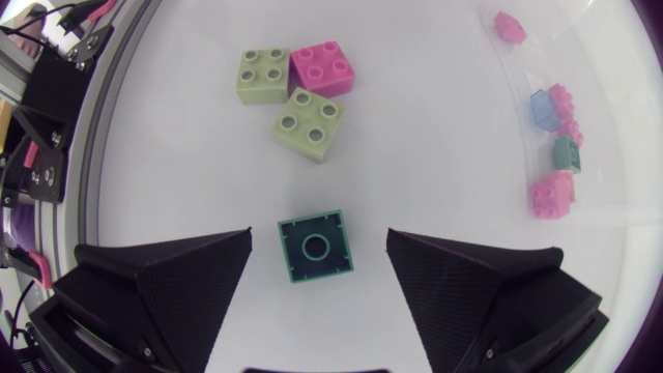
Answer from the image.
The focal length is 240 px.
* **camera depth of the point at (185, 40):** 15.5 centimetres
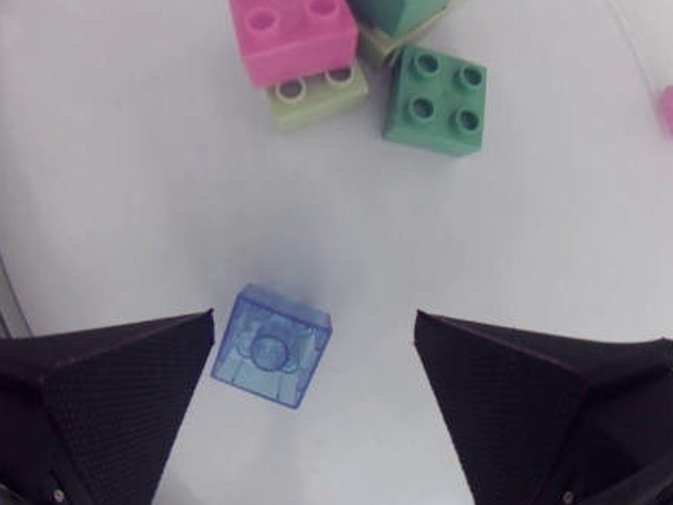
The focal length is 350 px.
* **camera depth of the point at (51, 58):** 10.9 centimetres
